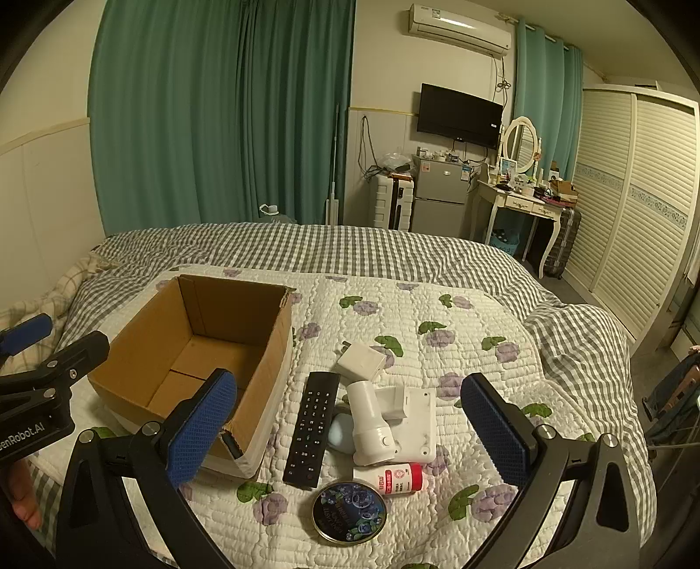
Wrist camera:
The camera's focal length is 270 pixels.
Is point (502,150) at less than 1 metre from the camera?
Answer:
No
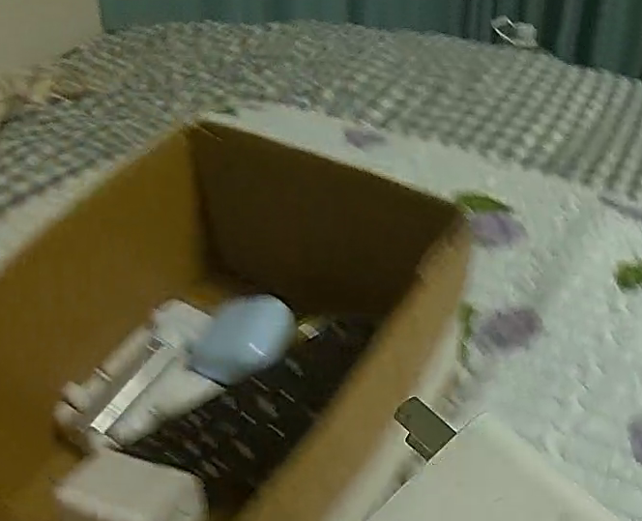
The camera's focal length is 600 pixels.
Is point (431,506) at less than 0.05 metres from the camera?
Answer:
No
